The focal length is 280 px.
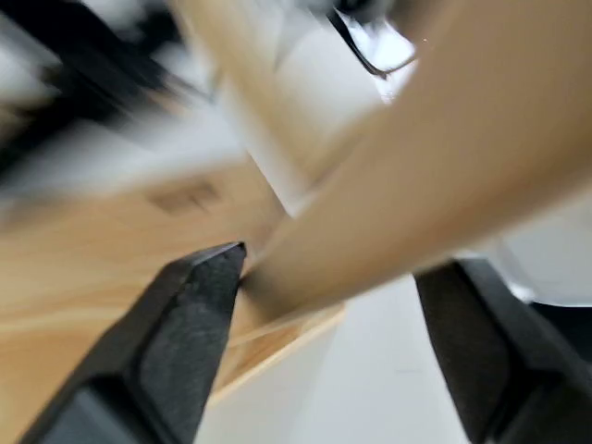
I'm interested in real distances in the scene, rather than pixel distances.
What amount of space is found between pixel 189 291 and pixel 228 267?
0.020m

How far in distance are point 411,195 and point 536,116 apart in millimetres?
24

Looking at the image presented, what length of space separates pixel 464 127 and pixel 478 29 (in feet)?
0.068

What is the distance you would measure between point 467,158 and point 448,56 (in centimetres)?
2.0

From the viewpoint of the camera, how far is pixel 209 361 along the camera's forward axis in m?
0.072

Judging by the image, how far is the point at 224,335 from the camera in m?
0.080

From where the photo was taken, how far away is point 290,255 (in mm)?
80

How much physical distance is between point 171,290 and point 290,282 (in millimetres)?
31

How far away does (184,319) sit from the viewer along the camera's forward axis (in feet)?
0.201

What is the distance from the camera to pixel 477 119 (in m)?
0.048

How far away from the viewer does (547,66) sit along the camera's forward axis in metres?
0.047

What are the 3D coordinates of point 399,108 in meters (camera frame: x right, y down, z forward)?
(0.018, -0.025, 0.056)

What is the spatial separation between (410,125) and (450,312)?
0.045 metres

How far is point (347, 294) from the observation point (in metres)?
0.071

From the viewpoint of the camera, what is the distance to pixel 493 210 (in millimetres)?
51

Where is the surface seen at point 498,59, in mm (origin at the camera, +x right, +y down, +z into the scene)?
(35, -32, 51)

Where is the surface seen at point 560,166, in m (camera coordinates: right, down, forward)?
(0.038, -0.011, 0.043)

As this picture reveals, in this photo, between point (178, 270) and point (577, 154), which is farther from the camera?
point (178, 270)

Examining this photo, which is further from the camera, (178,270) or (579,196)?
(178,270)

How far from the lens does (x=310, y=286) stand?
76mm
